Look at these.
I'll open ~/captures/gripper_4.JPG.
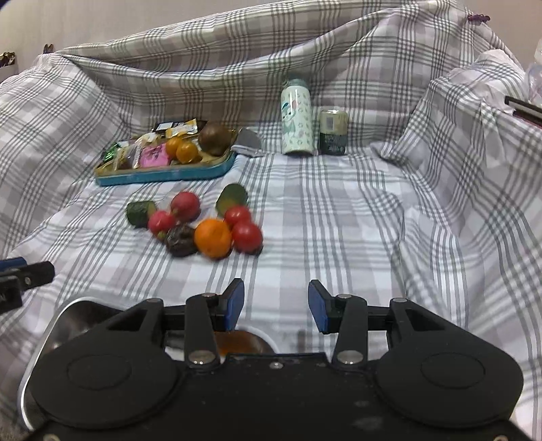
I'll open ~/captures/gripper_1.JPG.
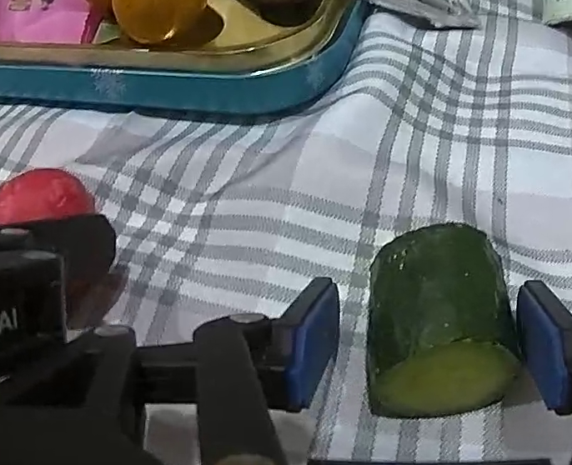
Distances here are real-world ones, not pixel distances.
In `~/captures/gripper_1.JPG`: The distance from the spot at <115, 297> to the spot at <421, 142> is 12.3 centimetres.
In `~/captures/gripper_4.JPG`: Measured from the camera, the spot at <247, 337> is 19.5 centimetres away.
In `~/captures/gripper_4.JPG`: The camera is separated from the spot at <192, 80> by 46.4 centimetres.
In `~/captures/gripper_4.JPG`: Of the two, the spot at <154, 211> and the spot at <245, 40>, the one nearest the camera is the spot at <154, 211>.
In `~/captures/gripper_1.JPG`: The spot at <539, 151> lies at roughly 21.9 centimetres from the camera.
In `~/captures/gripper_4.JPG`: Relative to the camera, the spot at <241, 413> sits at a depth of 4.0 centimetres.
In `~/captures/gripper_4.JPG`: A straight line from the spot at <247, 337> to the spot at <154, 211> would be 22.5 centimetres long.
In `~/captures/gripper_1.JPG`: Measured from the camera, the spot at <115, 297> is 19.4 centimetres away.
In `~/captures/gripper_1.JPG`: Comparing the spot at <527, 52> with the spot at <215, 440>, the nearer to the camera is the spot at <215, 440>.
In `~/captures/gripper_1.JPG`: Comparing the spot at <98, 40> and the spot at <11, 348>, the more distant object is the spot at <98, 40>.
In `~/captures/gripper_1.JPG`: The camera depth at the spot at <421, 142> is 22.6 centimetres.
